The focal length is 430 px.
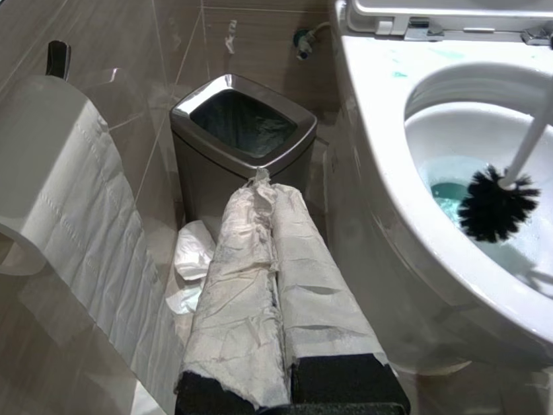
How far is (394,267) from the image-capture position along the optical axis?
512 mm

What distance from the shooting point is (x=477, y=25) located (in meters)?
0.65

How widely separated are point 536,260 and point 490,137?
0.20 m

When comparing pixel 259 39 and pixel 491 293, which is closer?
pixel 491 293

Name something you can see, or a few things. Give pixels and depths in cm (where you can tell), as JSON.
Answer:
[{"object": "bin", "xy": [203, 168], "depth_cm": 72.1}, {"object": "toilet bowl", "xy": [382, 193], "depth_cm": 49.2}, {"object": "toilet brush", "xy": [541, 117]}]

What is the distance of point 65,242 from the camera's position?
0.737 ft

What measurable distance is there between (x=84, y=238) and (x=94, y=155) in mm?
51

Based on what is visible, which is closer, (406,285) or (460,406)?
(406,285)

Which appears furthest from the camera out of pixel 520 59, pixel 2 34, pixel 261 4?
pixel 261 4

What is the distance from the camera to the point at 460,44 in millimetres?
663

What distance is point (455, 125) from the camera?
2.299 ft

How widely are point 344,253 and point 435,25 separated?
16.23 inches

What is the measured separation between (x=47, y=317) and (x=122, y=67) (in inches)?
12.58

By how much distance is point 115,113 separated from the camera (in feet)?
1.71

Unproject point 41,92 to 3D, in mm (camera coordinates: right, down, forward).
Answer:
(-133, -65, 233)

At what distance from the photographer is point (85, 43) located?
423 mm

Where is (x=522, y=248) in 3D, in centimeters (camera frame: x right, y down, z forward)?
(33.2, 5.6, 63.2)

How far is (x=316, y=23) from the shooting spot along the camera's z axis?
1.03 meters
